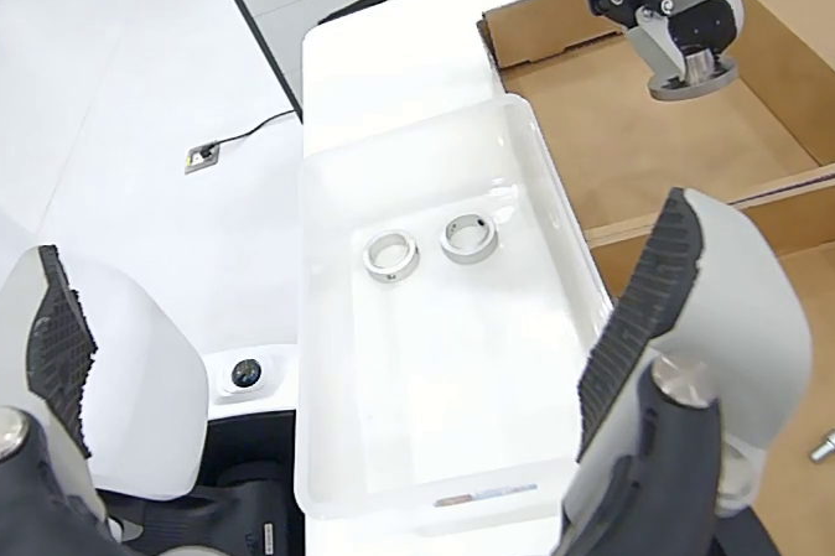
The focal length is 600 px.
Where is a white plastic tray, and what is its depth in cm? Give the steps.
Location: (437, 383)
Edges: (449, 529), (458, 111)
Size in pixels = √((458 - 449)² + (529 - 111)²) = 418 px
Actual size ≈ 31.4 cm
Distance = focal length · actual size / size in pixels = 600 · 31.4 / 418 = 45.1 cm
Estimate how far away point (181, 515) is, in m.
0.47
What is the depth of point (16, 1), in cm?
403.5
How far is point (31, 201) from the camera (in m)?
2.31
